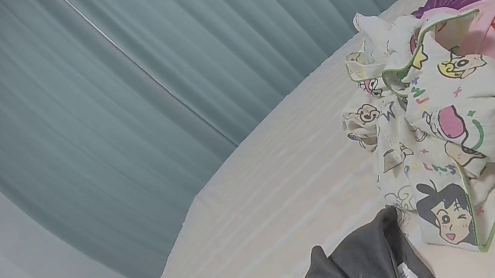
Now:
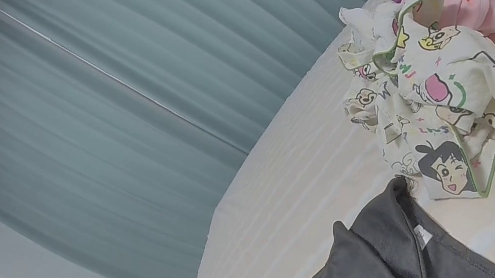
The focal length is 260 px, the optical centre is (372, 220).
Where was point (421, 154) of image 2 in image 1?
[422, 195]
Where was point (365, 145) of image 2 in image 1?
[359, 164]
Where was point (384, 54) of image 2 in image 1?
[395, 71]
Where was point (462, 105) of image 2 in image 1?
[477, 147]
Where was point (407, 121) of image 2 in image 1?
[411, 152]
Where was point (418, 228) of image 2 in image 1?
[402, 266]
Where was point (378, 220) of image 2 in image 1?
[360, 253]
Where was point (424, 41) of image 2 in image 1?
[443, 66]
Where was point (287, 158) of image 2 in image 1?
[275, 160]
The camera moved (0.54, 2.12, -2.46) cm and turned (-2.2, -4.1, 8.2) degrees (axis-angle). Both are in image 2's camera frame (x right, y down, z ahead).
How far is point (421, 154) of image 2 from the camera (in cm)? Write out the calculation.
Same point in image 1: (422, 195)
Lens distortion: small
With the camera's turn undone = (422, 195) rotated by (2.2, 4.1, -8.2) degrees = (437, 176)
Parallax in y = 176 − 154 = 22 px
Pixels from centre = 176 − 220 = -44 px
Depth = (focal length × move down − pixels from centre × move ahead) / parallax = (260 × 2.12 − (-44) × (-2.46)) / 22 = (551.2 − 108.24) / 22 = 442.96 / 22 = 20.1 cm
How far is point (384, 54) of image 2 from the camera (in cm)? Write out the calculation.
Same point in image 1: (395, 71)
Lens distortion: too large to triangulate
Depth by eye ≈ 24.4 cm
